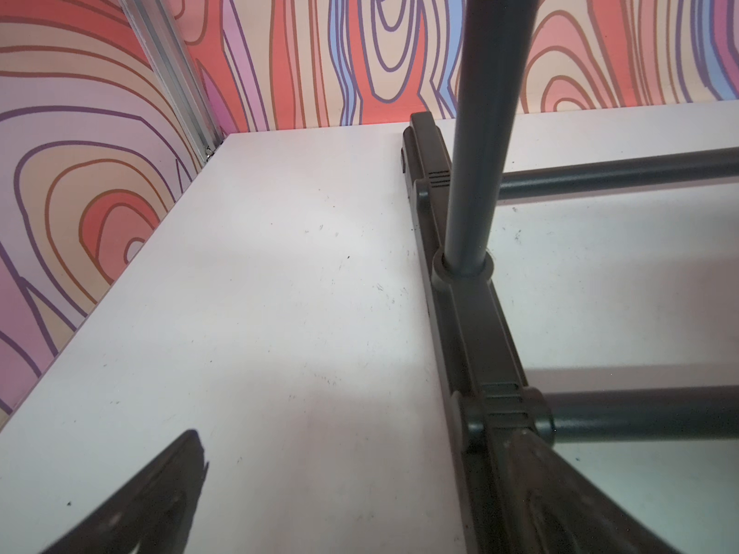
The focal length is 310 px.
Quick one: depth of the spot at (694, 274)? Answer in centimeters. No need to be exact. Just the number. 21
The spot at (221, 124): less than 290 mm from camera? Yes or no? No
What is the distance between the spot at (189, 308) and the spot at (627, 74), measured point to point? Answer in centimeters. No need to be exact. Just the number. 51
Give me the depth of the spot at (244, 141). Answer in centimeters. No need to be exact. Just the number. 40
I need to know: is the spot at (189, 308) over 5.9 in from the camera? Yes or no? Yes
